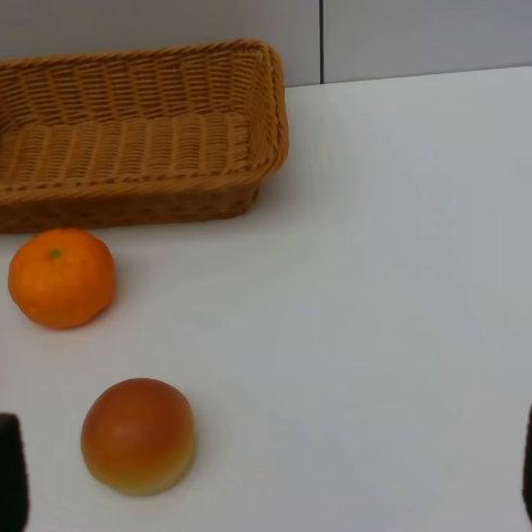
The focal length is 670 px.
The distance of the tan basket at column 98, row 139 from the red-orange fruit at column 137, row 433 is about thirty-one centimetres.
The width of the red-orange fruit at column 137, row 433 is six centimetres.
Of the pair the tan basket at column 98, row 139 and the red-orange fruit at column 137, row 433, the one farther out is the tan basket.
